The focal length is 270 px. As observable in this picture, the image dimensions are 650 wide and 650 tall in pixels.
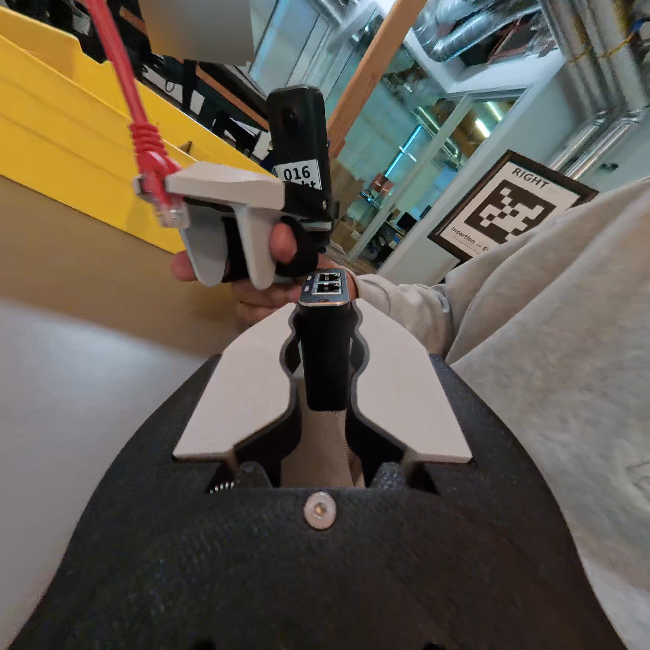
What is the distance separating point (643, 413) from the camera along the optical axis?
170 mm

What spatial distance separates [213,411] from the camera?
0.073 metres

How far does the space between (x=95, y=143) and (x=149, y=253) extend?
0.093m

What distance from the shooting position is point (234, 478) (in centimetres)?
6.6

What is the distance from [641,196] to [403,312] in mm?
231

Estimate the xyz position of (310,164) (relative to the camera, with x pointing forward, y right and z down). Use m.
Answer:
(0.225, -0.012, -0.132)

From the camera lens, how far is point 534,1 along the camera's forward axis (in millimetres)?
2092

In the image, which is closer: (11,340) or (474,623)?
(474,623)

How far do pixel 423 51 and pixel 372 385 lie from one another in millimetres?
4602

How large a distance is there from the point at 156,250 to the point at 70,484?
23.0 cm

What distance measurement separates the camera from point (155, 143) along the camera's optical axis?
111 millimetres

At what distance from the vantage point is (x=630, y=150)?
2148 mm

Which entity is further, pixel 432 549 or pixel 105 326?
pixel 105 326

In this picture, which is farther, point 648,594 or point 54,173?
point 54,173

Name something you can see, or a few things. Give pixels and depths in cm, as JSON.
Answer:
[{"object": "black switch", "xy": [325, 348], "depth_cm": 11.9}]

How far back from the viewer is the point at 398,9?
2016 mm

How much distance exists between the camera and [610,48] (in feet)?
5.845

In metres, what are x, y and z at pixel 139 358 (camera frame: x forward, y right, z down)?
(0.185, -0.126, 0.023)
